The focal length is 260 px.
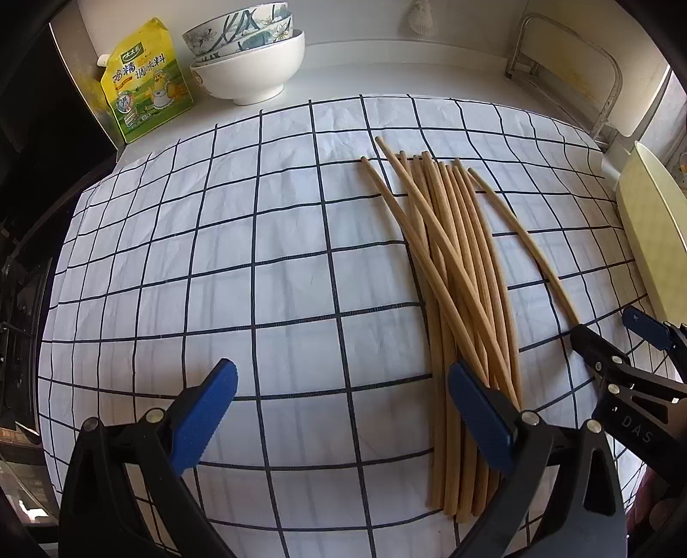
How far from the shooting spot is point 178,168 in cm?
19.4

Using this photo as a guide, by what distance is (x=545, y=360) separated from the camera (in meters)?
0.120

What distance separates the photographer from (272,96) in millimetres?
246

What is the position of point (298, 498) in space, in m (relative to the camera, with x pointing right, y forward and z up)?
(-0.022, 0.100, -0.107)

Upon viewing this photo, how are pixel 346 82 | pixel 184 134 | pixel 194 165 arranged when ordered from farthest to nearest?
pixel 346 82
pixel 184 134
pixel 194 165

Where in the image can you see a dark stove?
[22, 301]

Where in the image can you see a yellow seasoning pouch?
[144,84]

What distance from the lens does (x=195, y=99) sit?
0.859 ft

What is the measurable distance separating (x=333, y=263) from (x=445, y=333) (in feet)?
0.238

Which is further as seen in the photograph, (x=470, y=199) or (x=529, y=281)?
(x=470, y=199)

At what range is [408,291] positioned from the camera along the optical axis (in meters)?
0.140

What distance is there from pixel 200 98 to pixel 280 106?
0.193 meters

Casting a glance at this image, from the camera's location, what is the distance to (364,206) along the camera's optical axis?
16.5 centimetres

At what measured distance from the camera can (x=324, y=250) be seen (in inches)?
6.04

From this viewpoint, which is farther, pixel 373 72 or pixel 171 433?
pixel 373 72

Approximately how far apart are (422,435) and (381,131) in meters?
0.223

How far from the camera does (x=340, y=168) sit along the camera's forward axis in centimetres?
18.1

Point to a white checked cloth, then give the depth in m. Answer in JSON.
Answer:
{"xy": [241, 266], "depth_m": 0.153}

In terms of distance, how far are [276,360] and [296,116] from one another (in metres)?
0.202

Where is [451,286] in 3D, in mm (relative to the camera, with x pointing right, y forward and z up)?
(59, 135, 1)
